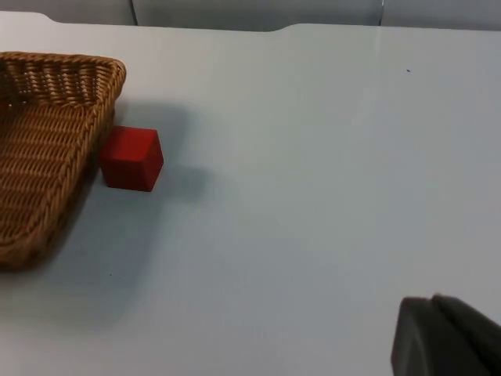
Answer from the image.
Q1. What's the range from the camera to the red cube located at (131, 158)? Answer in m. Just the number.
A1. 0.487

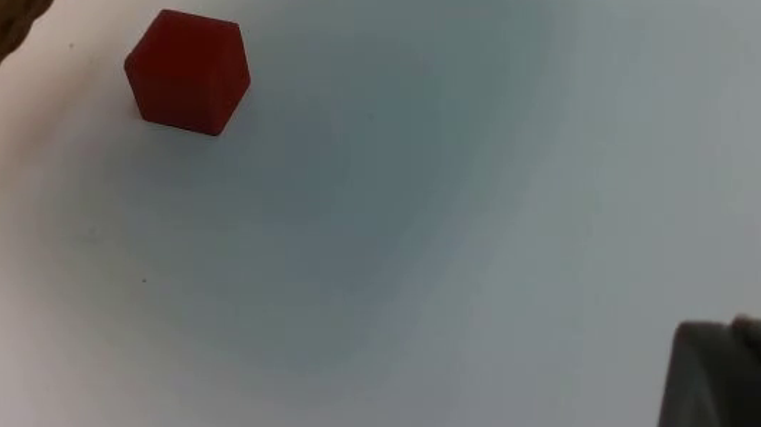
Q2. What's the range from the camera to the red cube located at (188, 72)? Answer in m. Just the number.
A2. 0.485

